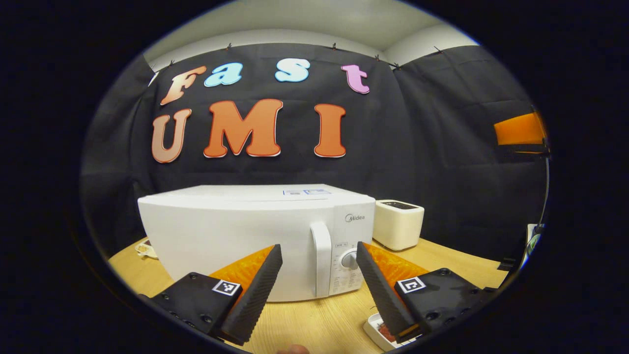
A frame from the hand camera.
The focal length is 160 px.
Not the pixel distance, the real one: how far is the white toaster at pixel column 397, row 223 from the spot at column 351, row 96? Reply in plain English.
They're about 762 mm apart.

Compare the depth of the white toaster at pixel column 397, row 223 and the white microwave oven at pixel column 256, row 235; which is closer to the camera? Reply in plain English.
Pretty sure it's the white microwave oven.

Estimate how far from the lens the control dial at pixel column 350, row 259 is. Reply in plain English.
206 mm or so.

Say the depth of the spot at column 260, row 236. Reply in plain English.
177 mm.

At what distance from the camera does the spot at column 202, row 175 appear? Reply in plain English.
Maybe 616 mm.

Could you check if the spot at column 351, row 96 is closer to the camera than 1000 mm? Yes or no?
yes

